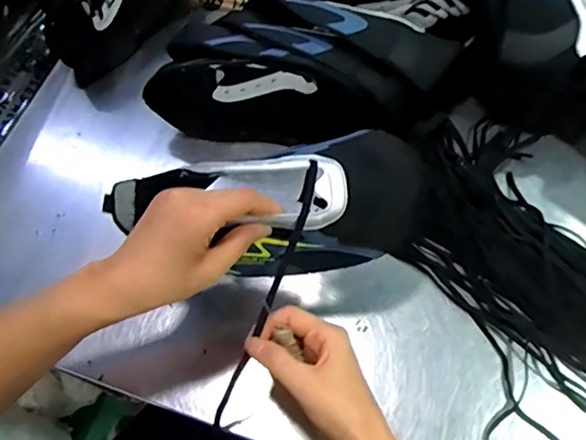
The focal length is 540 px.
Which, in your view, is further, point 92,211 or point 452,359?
point 92,211

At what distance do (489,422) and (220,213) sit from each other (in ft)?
1.013

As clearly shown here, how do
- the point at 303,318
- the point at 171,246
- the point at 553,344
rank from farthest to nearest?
1. the point at 553,344
2. the point at 303,318
3. the point at 171,246

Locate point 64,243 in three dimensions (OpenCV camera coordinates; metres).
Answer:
(-0.251, 0.026, 0.580)

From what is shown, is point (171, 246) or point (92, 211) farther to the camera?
point (92, 211)

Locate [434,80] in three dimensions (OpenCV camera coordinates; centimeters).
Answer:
(14.3, -14.2, 54.5)

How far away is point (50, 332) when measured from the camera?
37.5 centimetres

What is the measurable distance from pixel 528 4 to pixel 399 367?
375 millimetres

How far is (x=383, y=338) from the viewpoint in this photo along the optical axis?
1.718 feet

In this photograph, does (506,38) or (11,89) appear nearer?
(506,38)

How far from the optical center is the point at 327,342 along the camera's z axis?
40.6 centimetres

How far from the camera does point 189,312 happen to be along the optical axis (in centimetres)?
53.3

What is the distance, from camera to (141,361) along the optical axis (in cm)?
52.8

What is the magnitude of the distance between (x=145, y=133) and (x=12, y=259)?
0.664 ft

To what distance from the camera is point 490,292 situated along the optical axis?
21.10 inches

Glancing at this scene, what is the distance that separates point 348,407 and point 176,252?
0.526 feet

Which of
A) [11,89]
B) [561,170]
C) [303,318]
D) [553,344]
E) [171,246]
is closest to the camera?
[171,246]

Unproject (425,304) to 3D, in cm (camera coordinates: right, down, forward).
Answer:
(12.9, 8.3, 53.5)

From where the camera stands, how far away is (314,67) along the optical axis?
1.722 ft

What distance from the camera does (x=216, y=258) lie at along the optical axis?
388 mm

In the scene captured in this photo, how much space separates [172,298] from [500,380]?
0.313 m

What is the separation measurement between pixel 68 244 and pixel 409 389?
38.3cm

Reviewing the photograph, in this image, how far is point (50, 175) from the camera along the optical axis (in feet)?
2.006
